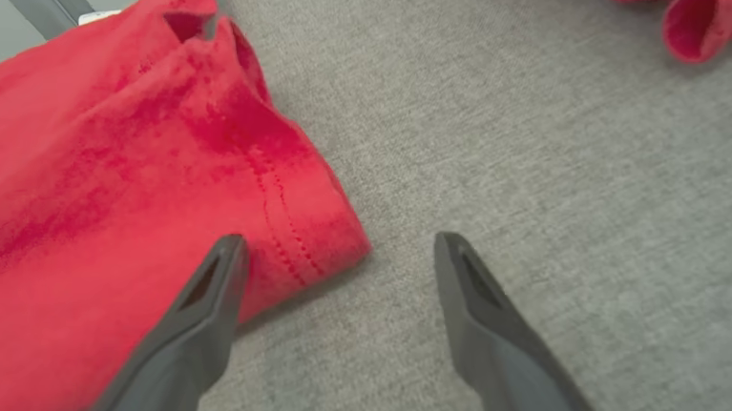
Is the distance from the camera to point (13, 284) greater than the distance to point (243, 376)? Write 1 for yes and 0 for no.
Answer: 1
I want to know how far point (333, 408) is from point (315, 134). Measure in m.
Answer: Straight line: 0.081 m.
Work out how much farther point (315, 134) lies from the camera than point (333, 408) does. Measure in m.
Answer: My estimate is 0.047 m.
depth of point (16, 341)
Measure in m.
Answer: Roughly 0.116 m.
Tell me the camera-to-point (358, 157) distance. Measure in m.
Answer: The camera is 0.136 m from point (358, 157).
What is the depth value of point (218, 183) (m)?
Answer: It's 0.126 m away.
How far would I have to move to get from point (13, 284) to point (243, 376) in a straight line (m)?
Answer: Roughly 0.079 m in a straight line.
